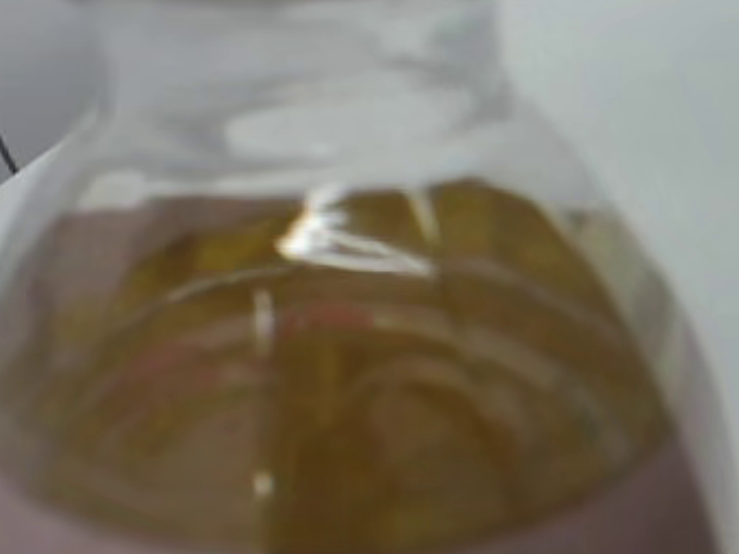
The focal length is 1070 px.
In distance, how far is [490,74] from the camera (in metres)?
0.466

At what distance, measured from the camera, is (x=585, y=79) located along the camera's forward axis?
436mm

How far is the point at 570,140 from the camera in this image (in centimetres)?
40.4

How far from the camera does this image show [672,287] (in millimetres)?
323

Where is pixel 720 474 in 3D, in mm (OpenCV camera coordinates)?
(86, 49, 272)

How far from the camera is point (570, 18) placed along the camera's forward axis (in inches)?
18.98

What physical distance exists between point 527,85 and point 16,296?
0.226 m

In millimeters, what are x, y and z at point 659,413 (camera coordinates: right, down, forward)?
(77, 37, 292)

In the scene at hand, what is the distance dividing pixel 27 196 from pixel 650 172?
272 mm

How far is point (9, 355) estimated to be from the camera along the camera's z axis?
38.8 cm

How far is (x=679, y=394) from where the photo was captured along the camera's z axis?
0.295 metres

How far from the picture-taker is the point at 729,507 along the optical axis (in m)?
0.263

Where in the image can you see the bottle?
(327, 500)
